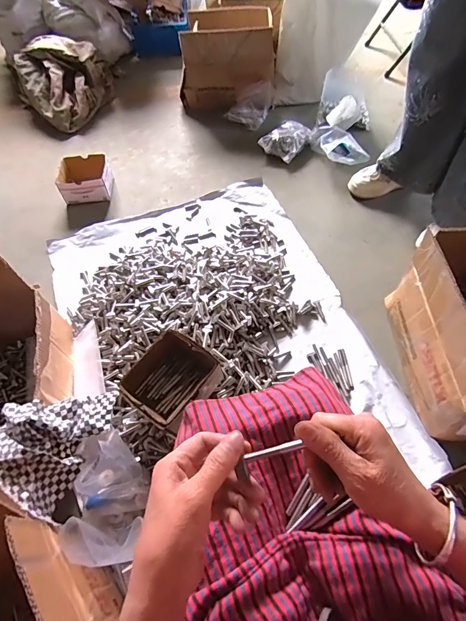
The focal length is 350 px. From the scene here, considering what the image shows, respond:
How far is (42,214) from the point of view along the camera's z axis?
1.16 metres

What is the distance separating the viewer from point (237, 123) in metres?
1.44

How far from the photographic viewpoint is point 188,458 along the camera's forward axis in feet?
0.95

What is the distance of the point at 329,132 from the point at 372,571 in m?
1.28

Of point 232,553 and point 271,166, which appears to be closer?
point 232,553

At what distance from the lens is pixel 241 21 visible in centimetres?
138.7

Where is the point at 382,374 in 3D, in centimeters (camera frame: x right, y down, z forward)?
(34.2, 14.7, 80.7)

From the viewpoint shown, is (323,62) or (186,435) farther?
(323,62)

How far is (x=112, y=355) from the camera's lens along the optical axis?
0.79 meters

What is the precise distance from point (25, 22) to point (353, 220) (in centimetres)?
162.0

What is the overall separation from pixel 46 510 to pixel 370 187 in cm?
117.3

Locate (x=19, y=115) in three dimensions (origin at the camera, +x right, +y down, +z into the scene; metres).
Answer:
(-0.921, -0.842, 1.520)

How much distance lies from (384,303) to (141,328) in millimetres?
620

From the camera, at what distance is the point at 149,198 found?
1.17 meters

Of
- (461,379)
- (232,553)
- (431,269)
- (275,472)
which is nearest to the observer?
(232,553)

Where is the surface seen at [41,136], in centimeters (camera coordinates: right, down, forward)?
(-77.1, -70.3, 142.1)

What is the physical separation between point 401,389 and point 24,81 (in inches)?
69.44

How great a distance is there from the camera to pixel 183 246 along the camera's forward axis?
41.67 inches

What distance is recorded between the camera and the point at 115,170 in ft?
4.24

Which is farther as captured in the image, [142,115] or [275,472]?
[142,115]

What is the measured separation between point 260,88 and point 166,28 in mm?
619

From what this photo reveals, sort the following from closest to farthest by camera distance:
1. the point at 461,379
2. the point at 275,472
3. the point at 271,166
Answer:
the point at 275,472 < the point at 461,379 < the point at 271,166

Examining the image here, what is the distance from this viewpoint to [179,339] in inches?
27.25
